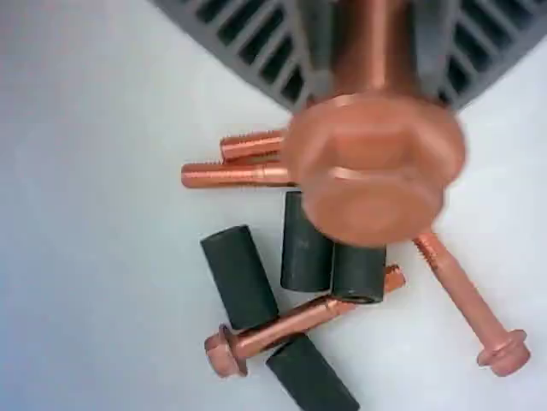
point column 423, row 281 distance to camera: 11.6 inches.
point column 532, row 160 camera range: 11.8 inches.
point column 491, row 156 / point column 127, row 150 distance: 10.9 inches.
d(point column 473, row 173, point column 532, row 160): 1.9 inches.
